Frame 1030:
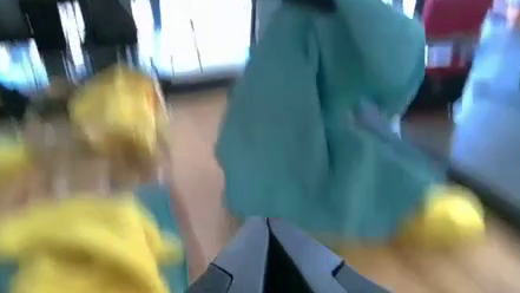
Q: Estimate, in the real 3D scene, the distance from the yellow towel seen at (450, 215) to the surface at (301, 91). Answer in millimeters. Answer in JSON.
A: {"answer_mm": 195}
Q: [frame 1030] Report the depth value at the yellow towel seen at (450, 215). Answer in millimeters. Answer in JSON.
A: {"answer_mm": 391}
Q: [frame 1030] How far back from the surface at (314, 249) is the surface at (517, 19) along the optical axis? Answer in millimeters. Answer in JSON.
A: {"answer_mm": 3416}
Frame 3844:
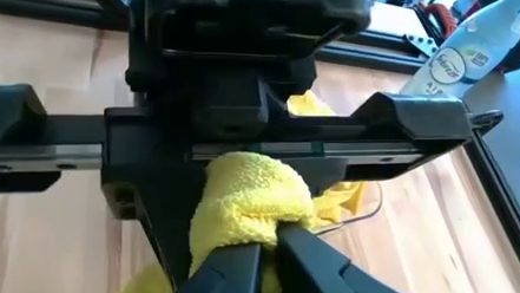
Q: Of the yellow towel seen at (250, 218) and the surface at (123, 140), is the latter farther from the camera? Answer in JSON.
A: {"answer": true}
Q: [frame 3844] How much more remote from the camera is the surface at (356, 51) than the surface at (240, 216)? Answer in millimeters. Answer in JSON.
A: {"answer_mm": 537}
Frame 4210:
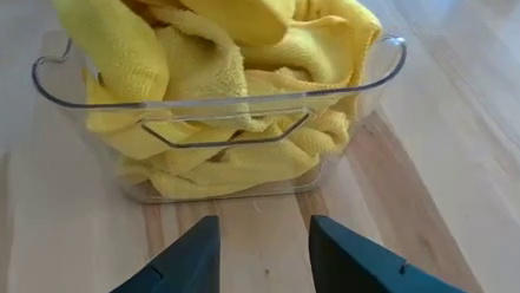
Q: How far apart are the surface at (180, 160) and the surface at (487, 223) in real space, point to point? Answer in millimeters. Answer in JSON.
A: {"answer_mm": 198}
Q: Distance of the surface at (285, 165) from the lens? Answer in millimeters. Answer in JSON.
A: {"answer_mm": 219}
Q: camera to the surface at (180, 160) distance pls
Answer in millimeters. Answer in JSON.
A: {"answer_mm": 204}
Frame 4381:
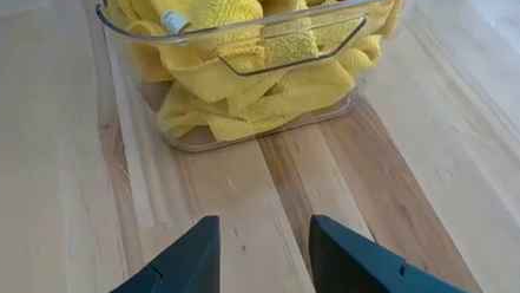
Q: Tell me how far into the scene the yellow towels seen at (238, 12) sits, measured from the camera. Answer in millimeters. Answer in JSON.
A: {"answer_mm": 181}
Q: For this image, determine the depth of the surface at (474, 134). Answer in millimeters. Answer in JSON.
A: {"answer_mm": 275}
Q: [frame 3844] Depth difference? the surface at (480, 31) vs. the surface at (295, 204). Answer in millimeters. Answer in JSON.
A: {"answer_mm": 330}
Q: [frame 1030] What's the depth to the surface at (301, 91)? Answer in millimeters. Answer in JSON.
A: {"answer_mm": 365}
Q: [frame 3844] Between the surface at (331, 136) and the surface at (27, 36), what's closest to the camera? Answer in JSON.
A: {"answer": "surface at (331, 136)"}
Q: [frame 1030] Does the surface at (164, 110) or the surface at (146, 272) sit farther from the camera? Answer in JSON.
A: {"answer": "surface at (164, 110)"}
